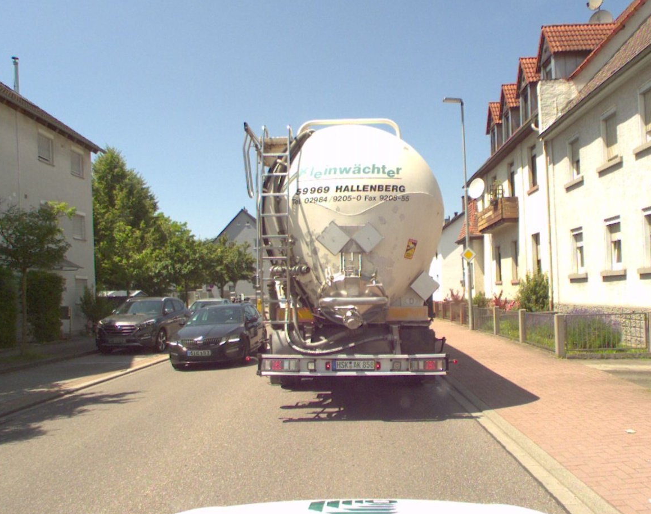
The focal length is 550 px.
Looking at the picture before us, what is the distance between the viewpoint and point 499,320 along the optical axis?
634 inches

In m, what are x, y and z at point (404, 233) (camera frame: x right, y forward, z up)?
(1.01, 6.84, 0.28)

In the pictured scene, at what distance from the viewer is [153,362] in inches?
551

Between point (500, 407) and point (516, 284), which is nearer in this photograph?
point (500, 407)

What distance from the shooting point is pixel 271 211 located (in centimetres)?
708

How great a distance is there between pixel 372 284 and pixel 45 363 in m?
10.7

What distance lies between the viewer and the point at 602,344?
39.6ft

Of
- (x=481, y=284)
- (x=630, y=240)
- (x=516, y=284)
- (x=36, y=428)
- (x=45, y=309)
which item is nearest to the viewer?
(x=36, y=428)

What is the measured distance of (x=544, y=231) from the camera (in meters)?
19.9

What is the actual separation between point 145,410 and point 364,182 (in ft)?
14.6

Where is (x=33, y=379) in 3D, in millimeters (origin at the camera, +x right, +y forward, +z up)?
(-5970, 11311, -2508)

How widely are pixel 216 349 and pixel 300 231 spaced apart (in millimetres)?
6485

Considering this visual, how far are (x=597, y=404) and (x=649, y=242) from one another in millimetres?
8242

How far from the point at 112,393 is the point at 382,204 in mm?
6060

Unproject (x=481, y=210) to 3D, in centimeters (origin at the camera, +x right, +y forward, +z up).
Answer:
(864, 2996, 247)

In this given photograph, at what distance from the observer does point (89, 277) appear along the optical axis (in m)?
24.8

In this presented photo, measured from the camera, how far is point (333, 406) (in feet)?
21.6

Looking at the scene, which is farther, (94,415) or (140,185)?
(140,185)

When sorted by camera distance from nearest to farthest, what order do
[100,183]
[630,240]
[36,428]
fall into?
[36,428] < [630,240] < [100,183]

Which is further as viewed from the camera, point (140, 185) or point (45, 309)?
point (140, 185)

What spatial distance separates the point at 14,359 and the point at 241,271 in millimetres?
20917

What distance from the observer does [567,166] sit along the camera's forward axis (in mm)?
17845

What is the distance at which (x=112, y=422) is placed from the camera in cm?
709
